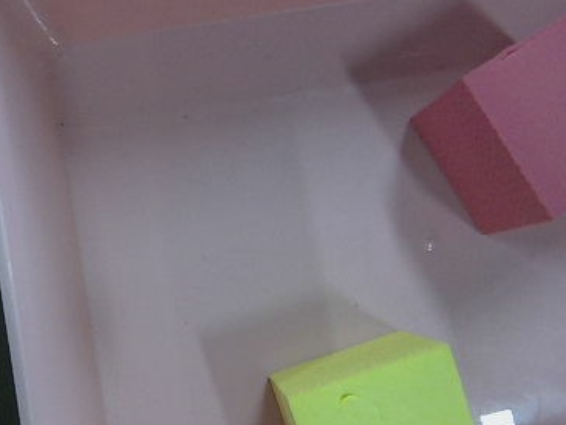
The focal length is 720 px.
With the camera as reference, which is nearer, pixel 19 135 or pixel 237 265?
pixel 19 135

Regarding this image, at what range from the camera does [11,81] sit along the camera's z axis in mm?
245

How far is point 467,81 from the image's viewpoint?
0.274m

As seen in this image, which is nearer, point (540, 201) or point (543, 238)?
point (540, 201)

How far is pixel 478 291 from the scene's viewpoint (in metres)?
0.327

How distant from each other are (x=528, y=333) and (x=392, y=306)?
0.061 metres

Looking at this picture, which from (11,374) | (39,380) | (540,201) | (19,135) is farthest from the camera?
(11,374)

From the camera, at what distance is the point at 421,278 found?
324 mm

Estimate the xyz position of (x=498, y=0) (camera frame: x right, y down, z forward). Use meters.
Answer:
(0.096, -0.094, 0.343)

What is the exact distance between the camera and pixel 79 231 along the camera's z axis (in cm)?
30.7

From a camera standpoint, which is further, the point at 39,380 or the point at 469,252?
the point at 469,252

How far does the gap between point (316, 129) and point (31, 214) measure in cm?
13.7

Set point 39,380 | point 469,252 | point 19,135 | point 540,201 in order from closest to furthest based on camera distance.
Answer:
point 39,380
point 19,135
point 540,201
point 469,252

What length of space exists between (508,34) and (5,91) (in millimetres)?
223

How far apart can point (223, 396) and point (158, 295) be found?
52 mm

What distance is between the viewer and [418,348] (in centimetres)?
27.1

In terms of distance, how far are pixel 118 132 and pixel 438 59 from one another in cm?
14.6

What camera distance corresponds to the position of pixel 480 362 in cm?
32.3

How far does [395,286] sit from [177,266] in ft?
0.315

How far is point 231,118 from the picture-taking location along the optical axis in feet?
1.054

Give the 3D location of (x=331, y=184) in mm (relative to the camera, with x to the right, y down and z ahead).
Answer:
(21, -12, 324)

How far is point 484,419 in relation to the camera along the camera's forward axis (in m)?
0.321

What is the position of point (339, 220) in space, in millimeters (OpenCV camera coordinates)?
(25, 4, 322)
